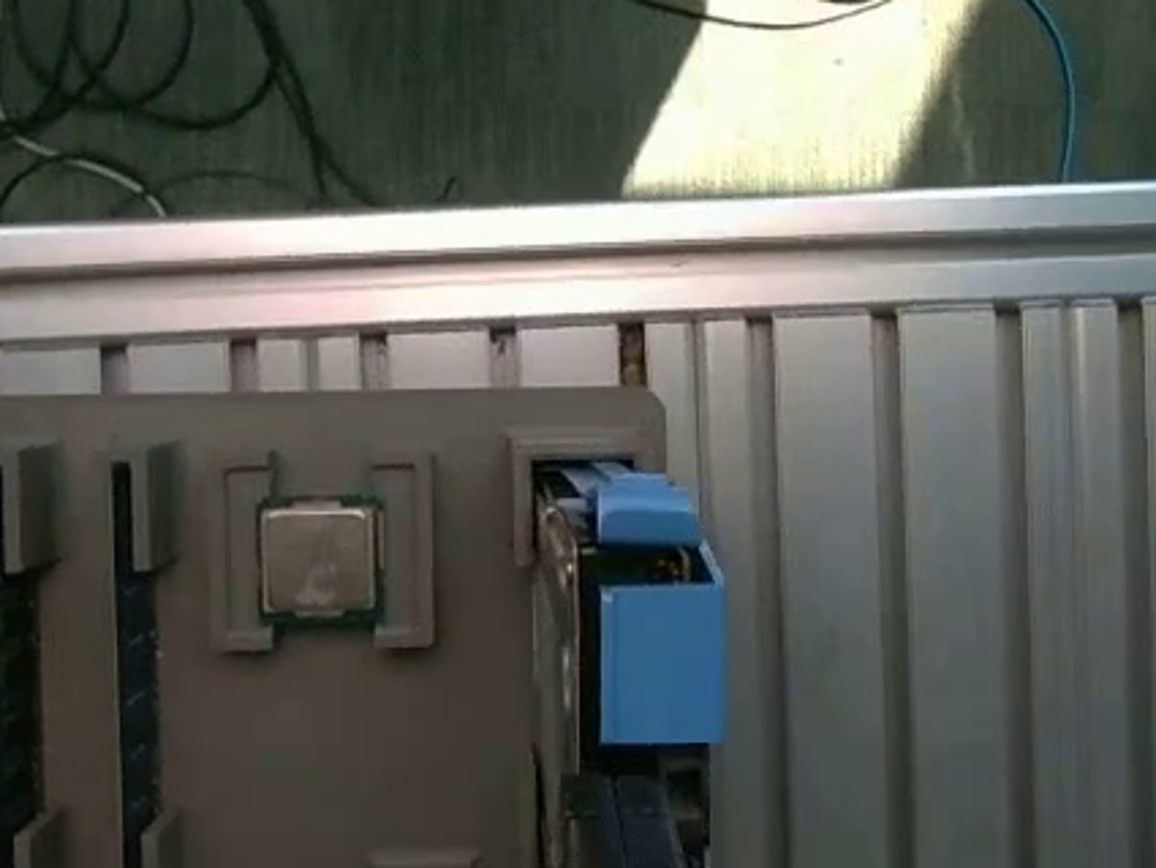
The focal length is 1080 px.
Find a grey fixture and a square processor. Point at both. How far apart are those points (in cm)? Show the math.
Grey fixture: pixel (463, 752), depth ≈ 32.7 cm
Square processor: pixel (319, 561), depth ≈ 31.2 cm
Offset across the image ≈ 7.3 cm
Depth offset = 32.7 − 31.2 = 1.5 cm
Distance = √(offset across the image² + depth offset²) = √(7.3² + 1.5²) = 7.5 cm
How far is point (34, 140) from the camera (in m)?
1.153
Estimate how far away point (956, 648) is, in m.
0.342
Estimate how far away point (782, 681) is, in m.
0.340
